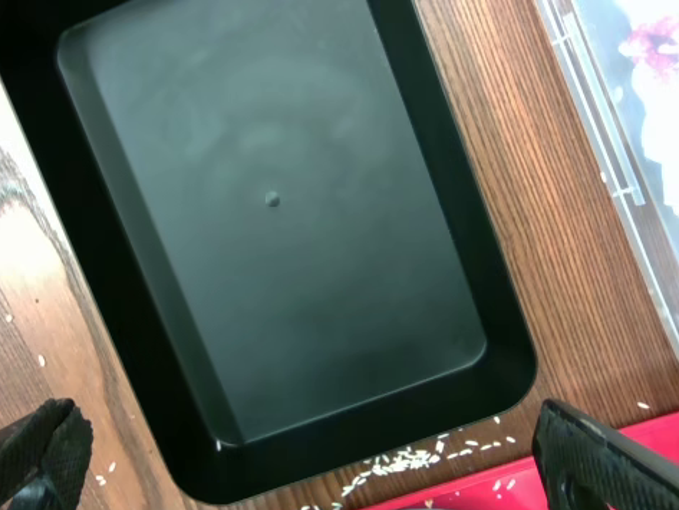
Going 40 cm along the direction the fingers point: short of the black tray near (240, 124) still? No.
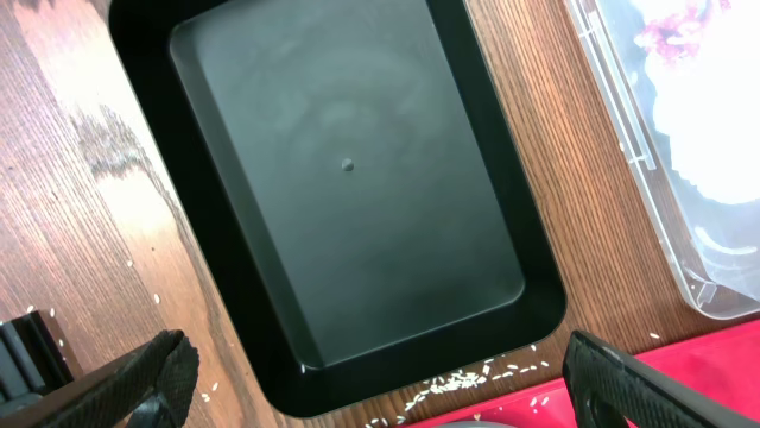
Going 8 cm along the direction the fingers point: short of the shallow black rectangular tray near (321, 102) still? Yes.
